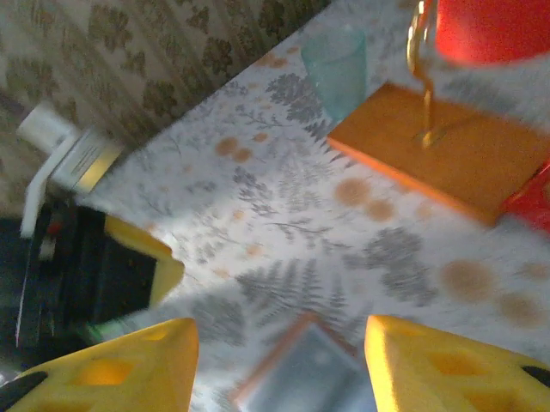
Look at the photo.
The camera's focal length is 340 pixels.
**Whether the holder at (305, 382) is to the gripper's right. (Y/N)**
Y

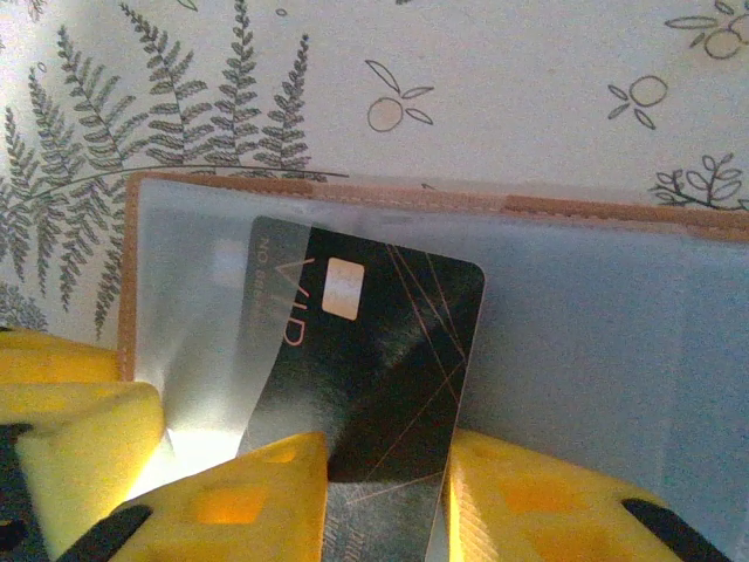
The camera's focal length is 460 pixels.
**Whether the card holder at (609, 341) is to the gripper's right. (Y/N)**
Y

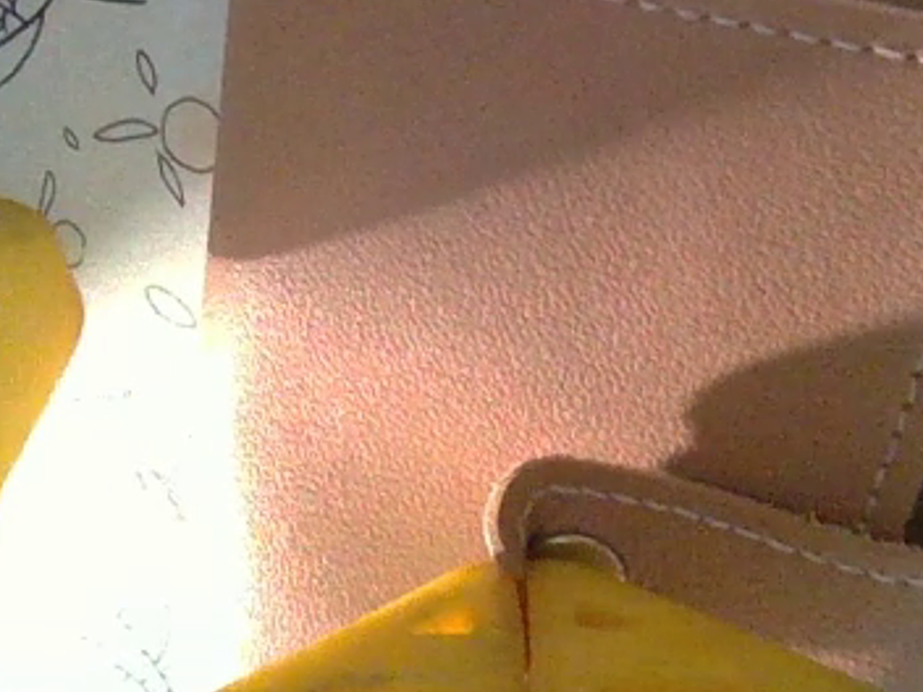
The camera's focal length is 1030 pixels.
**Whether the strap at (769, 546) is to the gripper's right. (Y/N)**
Y

